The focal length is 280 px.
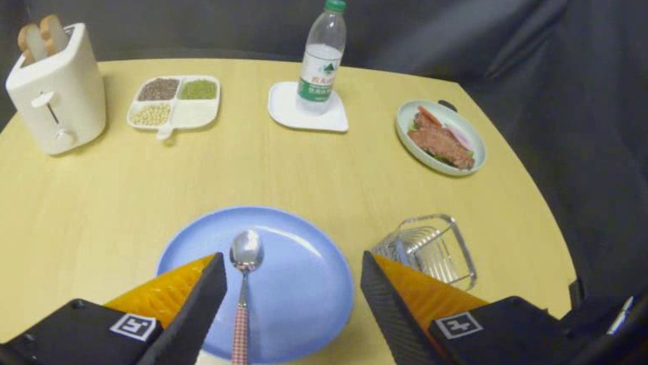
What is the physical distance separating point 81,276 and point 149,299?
0.904 feet

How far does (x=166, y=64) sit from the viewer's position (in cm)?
52.9

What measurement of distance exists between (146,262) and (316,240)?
0.21 meters

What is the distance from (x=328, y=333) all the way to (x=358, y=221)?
182 mm

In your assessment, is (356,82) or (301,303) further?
(356,82)

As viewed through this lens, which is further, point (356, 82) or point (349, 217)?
point (356, 82)

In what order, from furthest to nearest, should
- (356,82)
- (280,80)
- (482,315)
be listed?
(356,82)
(280,80)
(482,315)

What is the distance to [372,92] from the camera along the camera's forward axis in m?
0.63

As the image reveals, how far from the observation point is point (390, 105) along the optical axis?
0.61 metres

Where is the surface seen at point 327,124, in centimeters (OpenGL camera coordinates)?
(0.7, 12.0, -49.7)

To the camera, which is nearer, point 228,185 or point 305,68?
point 228,185

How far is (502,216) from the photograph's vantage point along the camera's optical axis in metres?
0.46

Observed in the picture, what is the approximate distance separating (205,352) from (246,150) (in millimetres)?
335

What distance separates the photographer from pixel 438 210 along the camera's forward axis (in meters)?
0.43

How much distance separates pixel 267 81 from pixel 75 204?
18.45 inches

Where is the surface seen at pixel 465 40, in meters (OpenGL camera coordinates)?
(0.482, 0.509, -0.713)

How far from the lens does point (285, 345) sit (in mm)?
246

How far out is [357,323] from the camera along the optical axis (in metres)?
0.29

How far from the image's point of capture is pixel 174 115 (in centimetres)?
40.6

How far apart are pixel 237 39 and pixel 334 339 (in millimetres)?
768

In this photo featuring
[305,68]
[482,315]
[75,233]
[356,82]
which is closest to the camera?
[482,315]

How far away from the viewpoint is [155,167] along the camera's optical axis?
0.35 metres

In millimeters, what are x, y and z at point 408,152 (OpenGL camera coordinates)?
(163, 62, -511)
